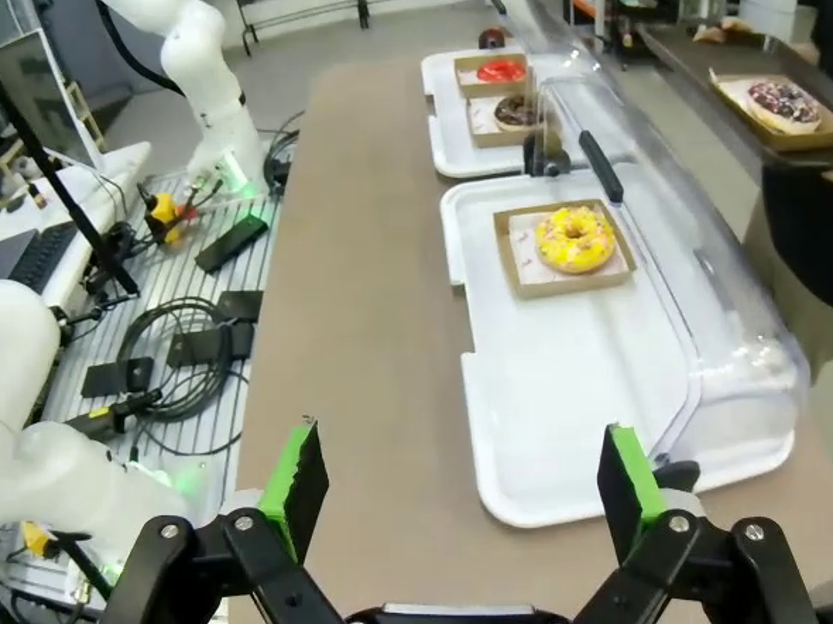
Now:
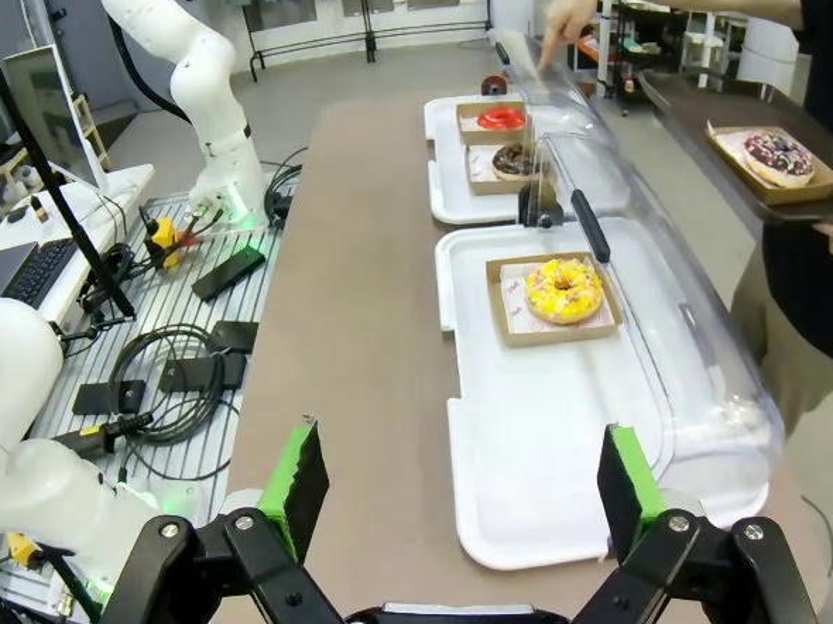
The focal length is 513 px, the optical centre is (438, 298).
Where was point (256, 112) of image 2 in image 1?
[250, 83]
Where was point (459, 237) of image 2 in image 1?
[464, 191]
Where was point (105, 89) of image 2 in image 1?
[97, 77]
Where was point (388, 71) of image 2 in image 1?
[383, 35]
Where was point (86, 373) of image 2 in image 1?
[93, 354]
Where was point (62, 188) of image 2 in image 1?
[60, 173]
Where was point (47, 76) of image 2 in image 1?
[36, 62]
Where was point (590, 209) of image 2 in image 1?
[601, 150]
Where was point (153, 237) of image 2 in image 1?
[152, 213]
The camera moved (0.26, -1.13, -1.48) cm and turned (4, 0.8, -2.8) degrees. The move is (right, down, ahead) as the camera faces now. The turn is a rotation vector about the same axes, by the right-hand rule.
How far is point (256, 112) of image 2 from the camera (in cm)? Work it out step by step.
In image 1: (250, 83)
Lens distortion: too large to triangulate
Depth by eye ≈ 320.6 cm
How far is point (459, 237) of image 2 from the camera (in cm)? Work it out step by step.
In image 1: (464, 191)
Lens distortion: small
Without the rotation = (464, 191) rotated by (-4, -0.8, 2.8) degrees = (461, 229)
Parallax in y = 229 - 237 = -8 px, too small to triangulate
Depth by eye ≈ 70.5 cm
